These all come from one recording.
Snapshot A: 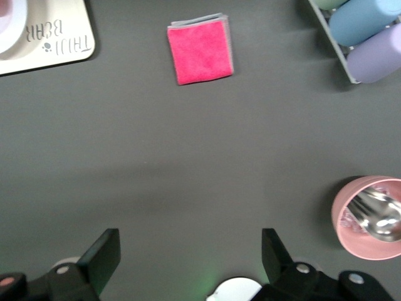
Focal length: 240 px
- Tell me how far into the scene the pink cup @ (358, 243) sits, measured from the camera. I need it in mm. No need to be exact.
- Approximately 564 millimeters.
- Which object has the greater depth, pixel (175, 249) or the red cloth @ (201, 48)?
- Farther: pixel (175, 249)
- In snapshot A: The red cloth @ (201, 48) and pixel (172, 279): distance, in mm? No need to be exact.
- 598 millimeters
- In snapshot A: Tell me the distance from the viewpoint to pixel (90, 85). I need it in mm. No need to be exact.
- Looks like 539 millimeters.
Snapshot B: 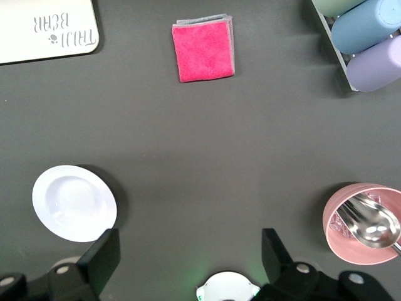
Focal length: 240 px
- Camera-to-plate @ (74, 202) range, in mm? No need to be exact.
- I'd say 637 millimeters.
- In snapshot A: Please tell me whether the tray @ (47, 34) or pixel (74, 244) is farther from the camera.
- That's pixel (74, 244).
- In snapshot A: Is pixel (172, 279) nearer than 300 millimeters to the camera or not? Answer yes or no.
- no
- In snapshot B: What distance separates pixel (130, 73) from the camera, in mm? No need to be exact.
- Close to 545 millimeters.
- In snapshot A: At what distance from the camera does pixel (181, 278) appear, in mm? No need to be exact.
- I'd estimate 666 millimeters.
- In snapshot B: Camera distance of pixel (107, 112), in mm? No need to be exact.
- Its depth is about 575 millimeters.
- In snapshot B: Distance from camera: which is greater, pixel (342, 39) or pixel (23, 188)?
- Pixel (23, 188) is further away.
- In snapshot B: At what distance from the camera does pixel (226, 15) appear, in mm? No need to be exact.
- Depth: 498 millimeters.
